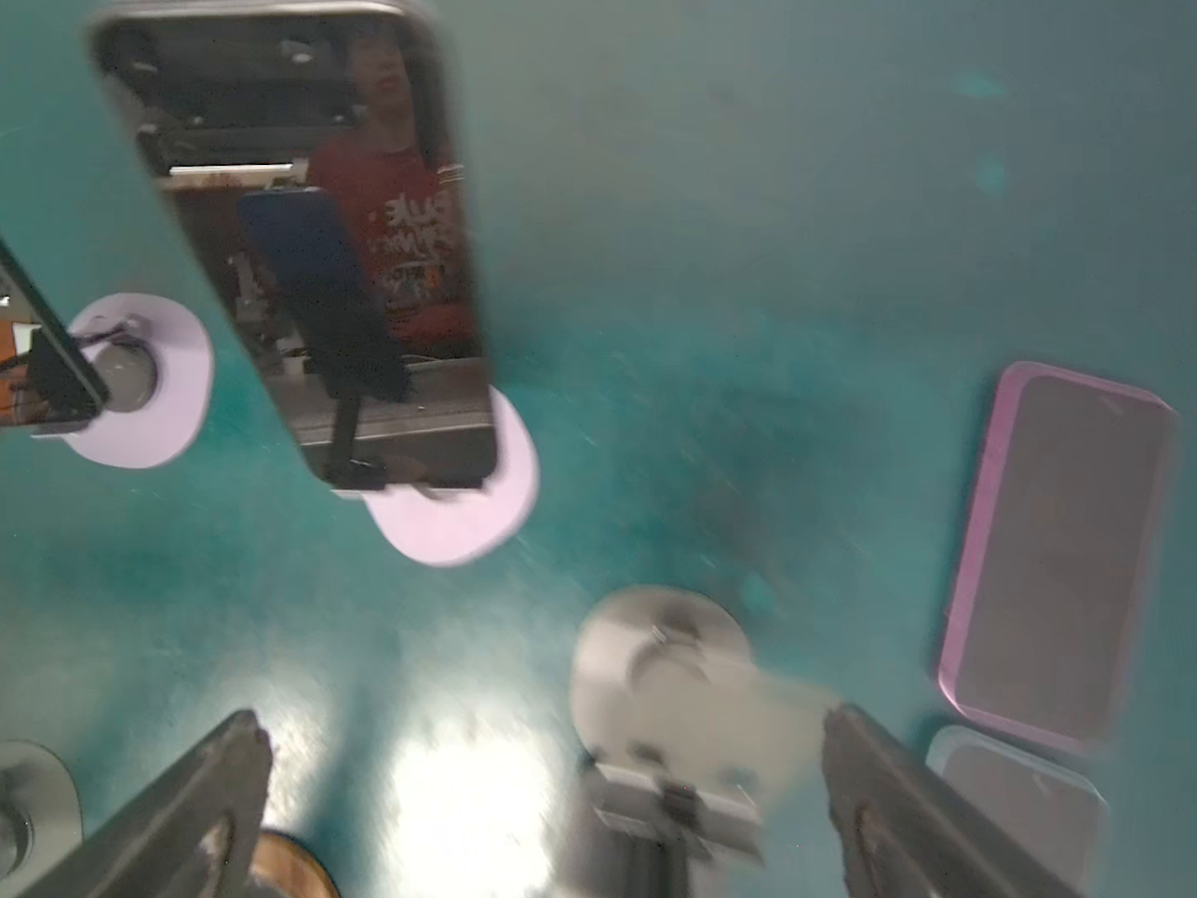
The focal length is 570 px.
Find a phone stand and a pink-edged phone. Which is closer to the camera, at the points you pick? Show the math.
Phone stand: pixel (150, 356), depth ≈ 29.0 cm
Pink-edged phone: pixel (1048, 594), depth ≈ 25.5 cm
Compare the depths: 25.5 < 29.0
Closer to the camera: pink-edged phone
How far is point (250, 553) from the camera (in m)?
0.282
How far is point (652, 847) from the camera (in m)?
0.221
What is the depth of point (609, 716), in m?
0.264
